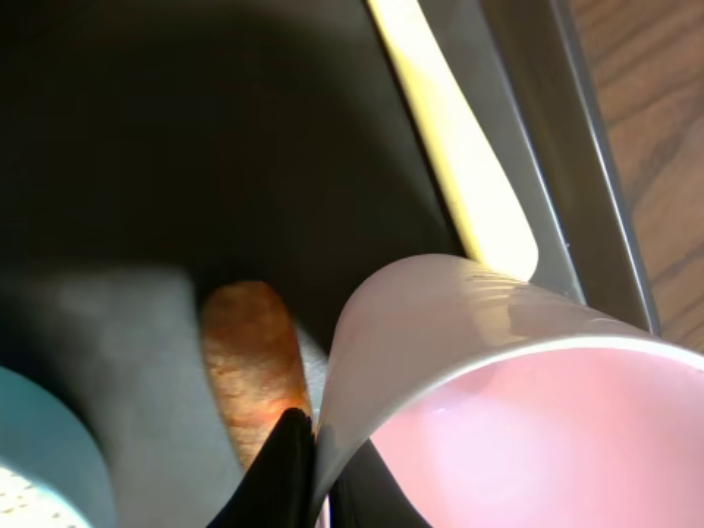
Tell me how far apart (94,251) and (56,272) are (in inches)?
0.45

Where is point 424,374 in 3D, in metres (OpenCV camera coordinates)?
(0.011, 0.016, 0.072)

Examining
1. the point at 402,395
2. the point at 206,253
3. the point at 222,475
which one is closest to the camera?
the point at 402,395

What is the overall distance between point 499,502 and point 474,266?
0.211 feet

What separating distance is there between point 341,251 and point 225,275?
3.4 centimetres

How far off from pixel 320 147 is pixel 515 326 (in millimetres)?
77

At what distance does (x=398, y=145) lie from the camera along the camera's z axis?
13.8cm

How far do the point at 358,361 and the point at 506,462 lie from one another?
0.066 metres

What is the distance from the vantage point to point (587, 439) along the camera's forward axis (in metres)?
0.122

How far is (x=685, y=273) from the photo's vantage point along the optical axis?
0.190 m

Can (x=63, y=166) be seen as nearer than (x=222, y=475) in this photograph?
Yes

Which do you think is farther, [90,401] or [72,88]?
[90,401]

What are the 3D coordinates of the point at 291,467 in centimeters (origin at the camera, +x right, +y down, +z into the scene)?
(-0.9, 2.9, 6.8)

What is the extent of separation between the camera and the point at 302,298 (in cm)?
14.2

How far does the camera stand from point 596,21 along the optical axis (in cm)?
14.8

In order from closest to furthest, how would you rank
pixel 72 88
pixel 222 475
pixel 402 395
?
pixel 402 395
pixel 72 88
pixel 222 475

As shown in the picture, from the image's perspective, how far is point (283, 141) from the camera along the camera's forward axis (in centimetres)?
12.8

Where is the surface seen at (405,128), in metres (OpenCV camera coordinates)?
(0.015, -0.038, 0.137)

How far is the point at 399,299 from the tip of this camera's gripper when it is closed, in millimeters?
37

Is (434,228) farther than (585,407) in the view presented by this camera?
Yes

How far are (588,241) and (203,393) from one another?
135mm

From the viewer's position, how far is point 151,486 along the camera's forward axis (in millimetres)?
145

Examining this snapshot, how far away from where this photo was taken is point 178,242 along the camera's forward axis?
0.127 meters

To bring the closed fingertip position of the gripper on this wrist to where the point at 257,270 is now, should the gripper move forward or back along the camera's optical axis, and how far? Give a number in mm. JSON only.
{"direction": "forward", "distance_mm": 41}

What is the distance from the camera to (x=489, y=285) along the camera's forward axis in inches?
4.36

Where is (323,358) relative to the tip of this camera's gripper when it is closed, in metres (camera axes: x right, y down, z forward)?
(0.000, -0.004, 0.055)

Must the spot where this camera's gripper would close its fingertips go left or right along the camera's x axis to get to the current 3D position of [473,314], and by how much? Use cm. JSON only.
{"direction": "right", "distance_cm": 3.0}
